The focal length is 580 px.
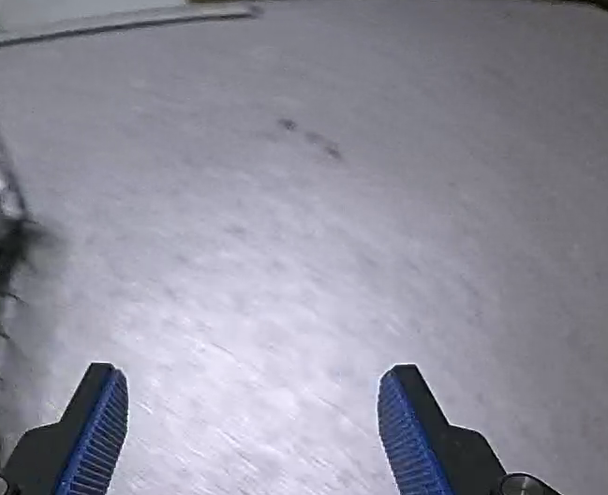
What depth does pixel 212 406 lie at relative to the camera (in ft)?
1.085

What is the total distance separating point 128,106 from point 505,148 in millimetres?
299

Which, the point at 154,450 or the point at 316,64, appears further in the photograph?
the point at 316,64

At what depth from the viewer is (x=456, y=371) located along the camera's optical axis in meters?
0.332

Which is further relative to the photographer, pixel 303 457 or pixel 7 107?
pixel 7 107

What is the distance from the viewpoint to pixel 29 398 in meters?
0.335

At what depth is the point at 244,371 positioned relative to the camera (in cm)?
34.0

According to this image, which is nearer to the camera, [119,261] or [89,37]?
[119,261]

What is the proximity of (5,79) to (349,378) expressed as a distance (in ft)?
1.371

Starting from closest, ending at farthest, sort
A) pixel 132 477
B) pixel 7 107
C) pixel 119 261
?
pixel 132 477, pixel 119 261, pixel 7 107

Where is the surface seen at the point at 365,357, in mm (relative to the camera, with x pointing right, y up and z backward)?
(37, -65, -340)

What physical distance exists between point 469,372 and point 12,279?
312 millimetres

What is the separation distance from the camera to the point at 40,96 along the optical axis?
1.546 ft

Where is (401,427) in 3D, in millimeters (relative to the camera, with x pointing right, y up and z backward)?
(19, -35, -109)

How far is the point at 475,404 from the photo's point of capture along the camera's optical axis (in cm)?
32.2

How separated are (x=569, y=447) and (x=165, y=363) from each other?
0.248 m

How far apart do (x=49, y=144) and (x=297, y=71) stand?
0.213 meters

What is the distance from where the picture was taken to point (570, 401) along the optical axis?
317 millimetres

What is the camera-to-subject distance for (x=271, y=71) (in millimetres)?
462

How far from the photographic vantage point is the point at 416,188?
398 mm

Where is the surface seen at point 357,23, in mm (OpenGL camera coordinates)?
(50, 195, -487)

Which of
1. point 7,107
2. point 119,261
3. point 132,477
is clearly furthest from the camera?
point 7,107

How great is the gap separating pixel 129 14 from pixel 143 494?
42.9cm
